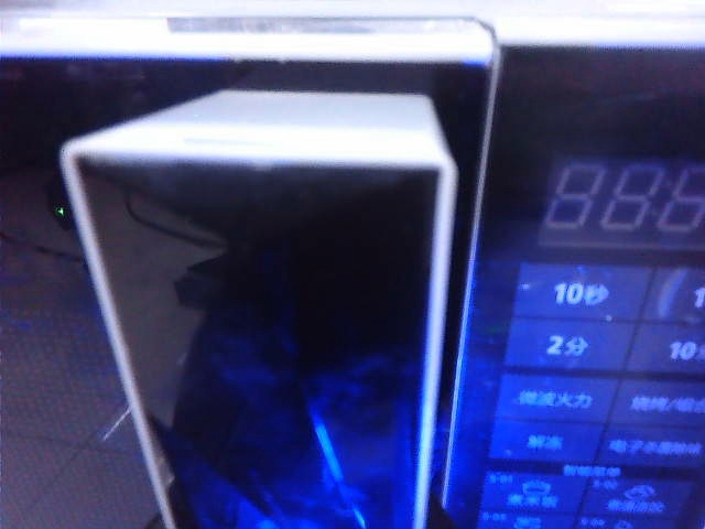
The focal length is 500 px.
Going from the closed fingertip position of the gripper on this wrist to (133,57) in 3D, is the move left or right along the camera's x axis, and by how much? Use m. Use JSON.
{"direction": "left", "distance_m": 0.031}

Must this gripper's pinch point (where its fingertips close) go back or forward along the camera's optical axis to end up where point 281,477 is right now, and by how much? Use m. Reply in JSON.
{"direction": "back", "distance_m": 0.021}

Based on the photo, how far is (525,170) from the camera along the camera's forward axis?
0.093m

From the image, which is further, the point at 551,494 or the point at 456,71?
the point at 551,494

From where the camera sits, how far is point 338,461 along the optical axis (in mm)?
72

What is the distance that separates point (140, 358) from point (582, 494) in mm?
121

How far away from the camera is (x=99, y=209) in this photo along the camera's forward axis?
0.057 m

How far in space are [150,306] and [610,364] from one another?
9.8cm

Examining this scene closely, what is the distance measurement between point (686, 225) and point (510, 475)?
0.252ft

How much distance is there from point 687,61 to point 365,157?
6.6 centimetres

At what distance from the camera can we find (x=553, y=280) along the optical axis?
104 mm

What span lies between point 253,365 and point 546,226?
6.4cm

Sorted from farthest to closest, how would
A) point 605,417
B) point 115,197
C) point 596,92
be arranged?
point 605,417 → point 596,92 → point 115,197

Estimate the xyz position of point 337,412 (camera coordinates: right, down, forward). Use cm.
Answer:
(-0.3, 2.0, 6.8)

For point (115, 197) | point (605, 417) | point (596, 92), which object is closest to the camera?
point (115, 197)

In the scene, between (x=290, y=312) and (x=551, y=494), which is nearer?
(x=290, y=312)

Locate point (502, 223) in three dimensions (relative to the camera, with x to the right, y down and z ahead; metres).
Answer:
(0.028, -0.008, 0.099)

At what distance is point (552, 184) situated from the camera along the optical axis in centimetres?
9.4

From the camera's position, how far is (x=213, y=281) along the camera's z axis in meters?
0.060

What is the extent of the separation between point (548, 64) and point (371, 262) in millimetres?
53

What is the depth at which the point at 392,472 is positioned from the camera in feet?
0.241

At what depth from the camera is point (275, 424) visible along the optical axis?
0.069 metres

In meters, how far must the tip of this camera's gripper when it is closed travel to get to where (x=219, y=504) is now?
0.021

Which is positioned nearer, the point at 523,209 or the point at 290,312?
the point at 290,312

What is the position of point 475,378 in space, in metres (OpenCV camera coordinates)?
(0.028, 0.027, 0.119)

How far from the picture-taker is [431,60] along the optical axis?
86mm

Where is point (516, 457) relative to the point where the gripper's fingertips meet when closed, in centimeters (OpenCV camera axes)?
(5.0, 1.3, 3.4)
